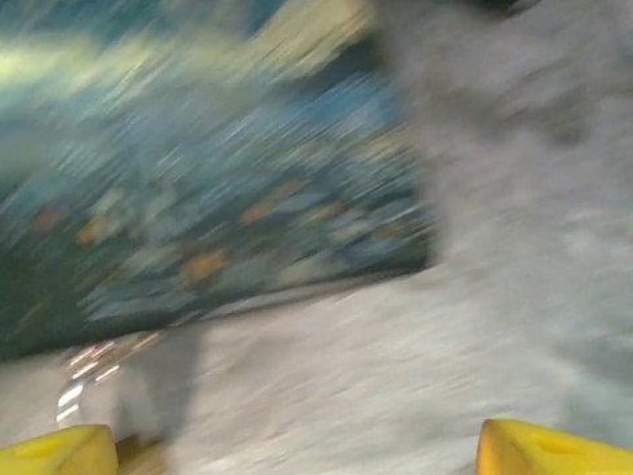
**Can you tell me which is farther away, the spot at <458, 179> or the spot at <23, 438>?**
The spot at <458, 179>.

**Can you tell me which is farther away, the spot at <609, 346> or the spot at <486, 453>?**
The spot at <609, 346>.

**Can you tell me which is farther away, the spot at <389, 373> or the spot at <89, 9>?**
The spot at <389, 373>.

